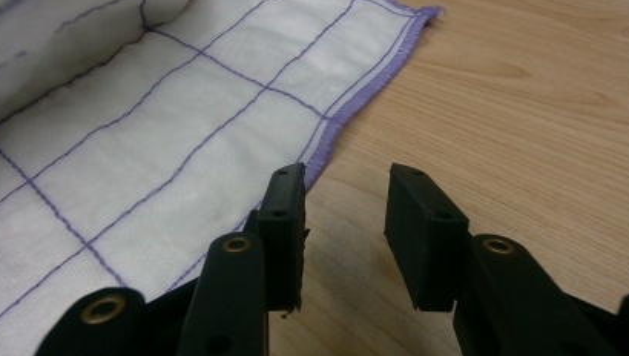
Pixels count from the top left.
- Compute the depth of the cloth at pixel x=143, y=132 in camera coordinates.
- 142 millimeters
- Is it the spot at pixel x=422, y=160 or the spot at pixel x=138, y=9 that's closer to the camera?
- the spot at pixel x=422, y=160
- So how far is the cloth at pixel x=143, y=132 from the spot at pixel x=281, y=109?
- 60 millimeters
